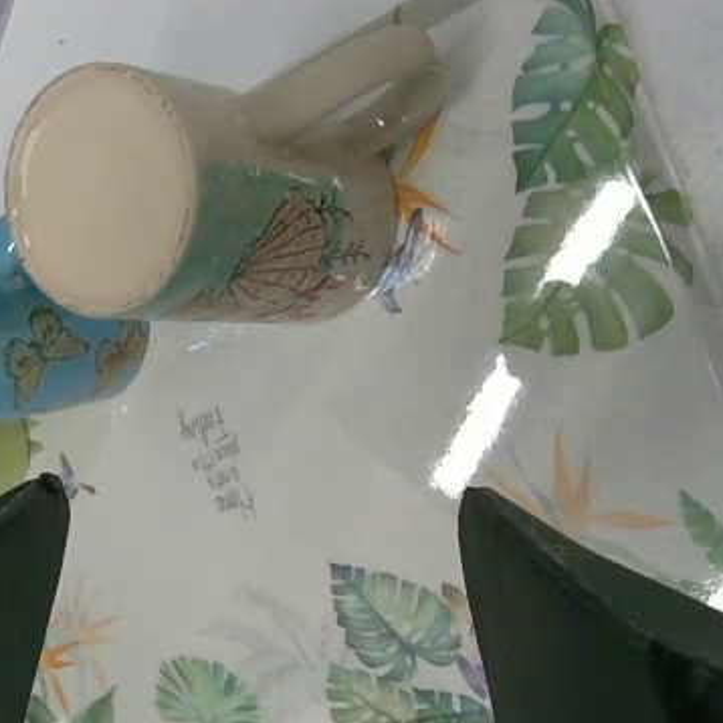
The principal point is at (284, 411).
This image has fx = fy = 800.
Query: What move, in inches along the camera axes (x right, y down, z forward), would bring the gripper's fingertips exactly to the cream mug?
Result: (-1.1, -3.0, 2.9)
